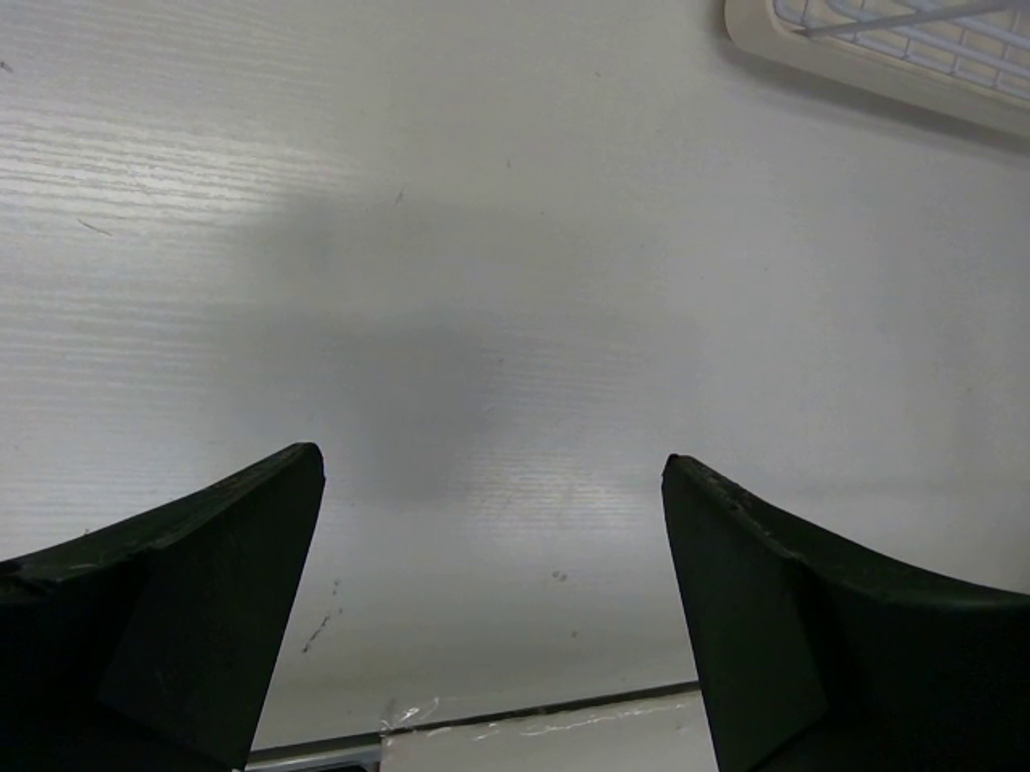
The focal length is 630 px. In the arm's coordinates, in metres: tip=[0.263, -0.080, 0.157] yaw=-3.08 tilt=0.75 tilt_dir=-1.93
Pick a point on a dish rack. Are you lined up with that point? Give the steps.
Dish rack: at (953, 57)
Where the gripper would land if it went straight down: (388, 363)
Error right in the picture ~ 0.255 m
Error up in the picture ~ 0.141 m
Picture right, in the arm's axes = (cos(yaw), sin(yaw)) = (cos(-3.08), sin(-3.08)) = (-0.998, -0.062)
Picture up, in the arm's axes = (-sin(yaw), cos(yaw)) = (0.062, -0.998)
Move = error right * picture right + error up * picture up = 0.255 * (-0.998, -0.062) + 0.141 * (0.062, -0.998) = (-0.246, -0.157) m
Goal = tip + move = (0.263, -0.080) + (-0.246, -0.157) = (0.017, -0.237) m
Distance to move = sqrt((-0.246)**2 + (-0.157)**2) = 0.292 m
Lined up (within 0.02 m)? 0.292 >= 0.02, so no
